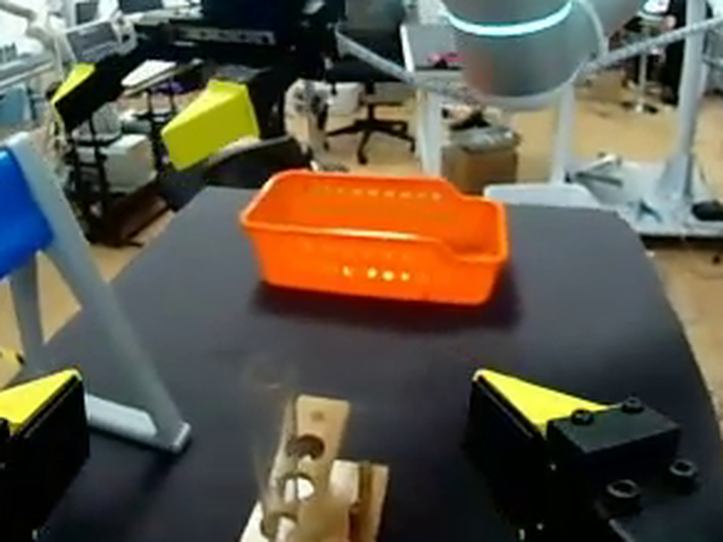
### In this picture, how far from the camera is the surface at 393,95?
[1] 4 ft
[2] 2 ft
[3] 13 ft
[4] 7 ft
3

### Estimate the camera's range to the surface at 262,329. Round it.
2 ft

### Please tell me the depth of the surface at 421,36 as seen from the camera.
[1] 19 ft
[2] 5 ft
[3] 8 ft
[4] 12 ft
3

